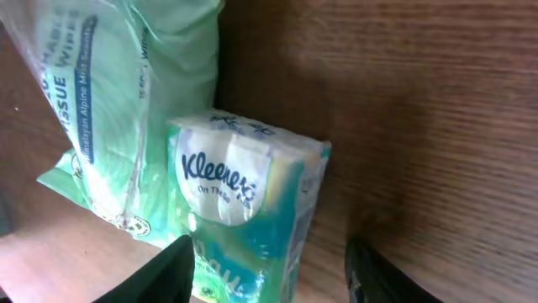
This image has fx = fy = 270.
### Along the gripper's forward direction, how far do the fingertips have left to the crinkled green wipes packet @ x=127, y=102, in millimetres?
around 14 millimetres

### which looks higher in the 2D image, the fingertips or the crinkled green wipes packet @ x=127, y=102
the crinkled green wipes packet @ x=127, y=102

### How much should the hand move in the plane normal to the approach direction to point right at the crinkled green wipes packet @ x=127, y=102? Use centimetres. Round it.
left: 5 centimetres; up: 5 centimetres

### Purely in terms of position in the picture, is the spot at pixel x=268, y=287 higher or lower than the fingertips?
lower

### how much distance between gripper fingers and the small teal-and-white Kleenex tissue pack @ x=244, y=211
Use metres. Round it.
around 0.02 metres

